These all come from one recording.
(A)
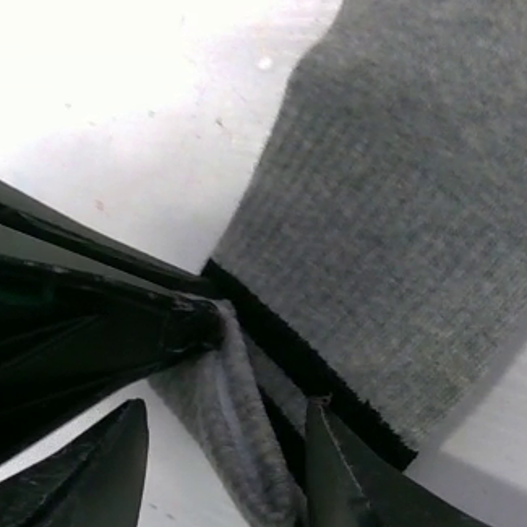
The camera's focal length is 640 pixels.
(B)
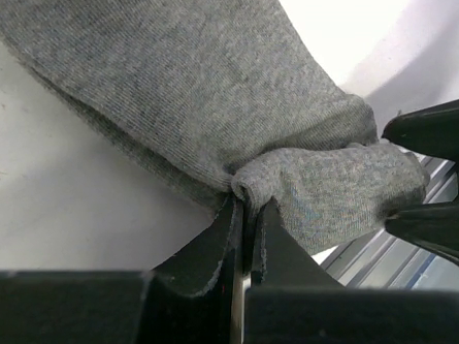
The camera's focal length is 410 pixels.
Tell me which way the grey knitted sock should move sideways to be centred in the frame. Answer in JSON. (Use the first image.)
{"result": "left"}
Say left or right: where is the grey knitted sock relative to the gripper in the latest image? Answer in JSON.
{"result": "left"}
